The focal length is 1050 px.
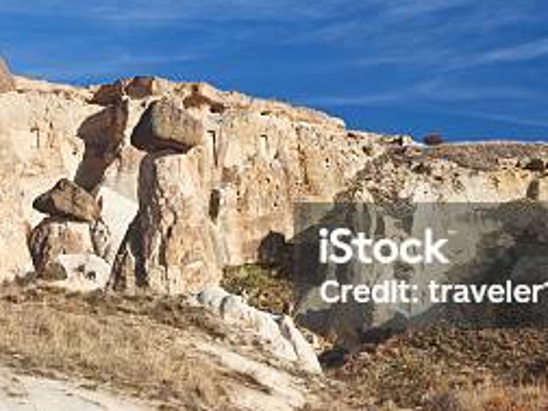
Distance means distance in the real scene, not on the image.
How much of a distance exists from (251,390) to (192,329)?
263 cm

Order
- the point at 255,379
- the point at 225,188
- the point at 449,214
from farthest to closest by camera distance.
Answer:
the point at 225,188
the point at 449,214
the point at 255,379

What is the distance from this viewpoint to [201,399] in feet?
49.5

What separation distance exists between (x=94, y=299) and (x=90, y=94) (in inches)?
942

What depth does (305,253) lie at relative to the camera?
39449 millimetres

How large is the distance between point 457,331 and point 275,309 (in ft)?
22.3

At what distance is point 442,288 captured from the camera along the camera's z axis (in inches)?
1237

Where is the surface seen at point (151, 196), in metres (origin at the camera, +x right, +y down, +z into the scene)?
(-2.70, -0.19, 22.93)

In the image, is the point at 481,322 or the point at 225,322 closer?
the point at 225,322

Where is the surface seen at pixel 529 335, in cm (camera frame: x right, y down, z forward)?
(632, 321, 2725)

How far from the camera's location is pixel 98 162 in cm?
4016

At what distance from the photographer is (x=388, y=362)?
26.6 meters

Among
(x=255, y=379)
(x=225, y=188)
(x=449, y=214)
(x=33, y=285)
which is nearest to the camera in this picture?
(x=255, y=379)

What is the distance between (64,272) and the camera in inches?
878

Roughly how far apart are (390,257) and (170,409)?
64.5 feet

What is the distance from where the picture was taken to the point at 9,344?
15.2m

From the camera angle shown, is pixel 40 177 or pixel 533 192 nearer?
pixel 40 177

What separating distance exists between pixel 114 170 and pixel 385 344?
1497 centimetres

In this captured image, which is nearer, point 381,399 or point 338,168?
point 381,399

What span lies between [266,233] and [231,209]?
197 centimetres

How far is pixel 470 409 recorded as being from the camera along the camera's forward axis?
814 inches

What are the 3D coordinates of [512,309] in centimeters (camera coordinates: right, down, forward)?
(652, 284, 3004)

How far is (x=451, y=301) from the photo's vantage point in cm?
3105
